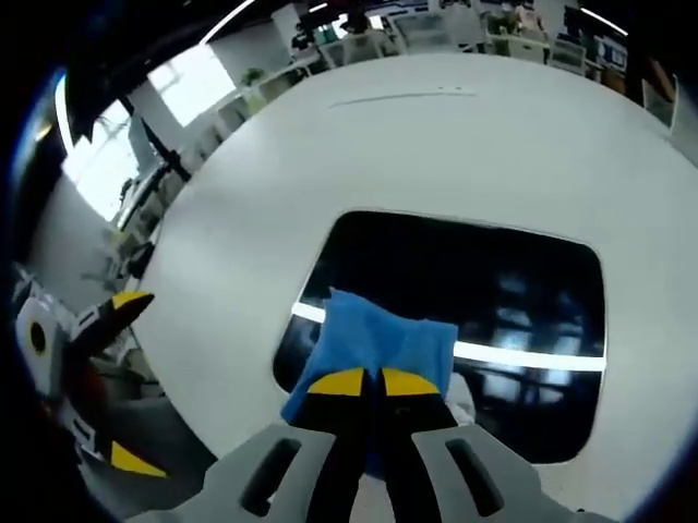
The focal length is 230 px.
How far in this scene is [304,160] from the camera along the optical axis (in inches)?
11.49

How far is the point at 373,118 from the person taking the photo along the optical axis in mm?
308

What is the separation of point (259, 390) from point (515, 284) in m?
0.200

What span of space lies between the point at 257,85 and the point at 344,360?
12.738ft

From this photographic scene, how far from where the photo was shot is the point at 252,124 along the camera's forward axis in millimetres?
571

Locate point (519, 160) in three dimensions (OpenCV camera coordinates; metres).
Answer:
(0.166, -0.113, 0.183)

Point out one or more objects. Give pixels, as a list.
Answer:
- fragile mirror (513, 294)

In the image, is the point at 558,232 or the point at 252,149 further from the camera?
the point at 252,149

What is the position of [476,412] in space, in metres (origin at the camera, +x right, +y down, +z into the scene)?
(0.063, 0.081, 0.098)

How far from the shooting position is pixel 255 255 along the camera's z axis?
0.222 meters

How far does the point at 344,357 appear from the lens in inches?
4.65

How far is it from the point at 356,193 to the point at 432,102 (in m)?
0.242

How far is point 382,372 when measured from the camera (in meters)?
0.103

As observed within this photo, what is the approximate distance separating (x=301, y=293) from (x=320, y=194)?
0.384ft

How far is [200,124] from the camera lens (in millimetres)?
2993

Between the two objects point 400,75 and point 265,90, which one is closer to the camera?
point 400,75

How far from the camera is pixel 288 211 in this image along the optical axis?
239 mm

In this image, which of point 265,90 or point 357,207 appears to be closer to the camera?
point 357,207
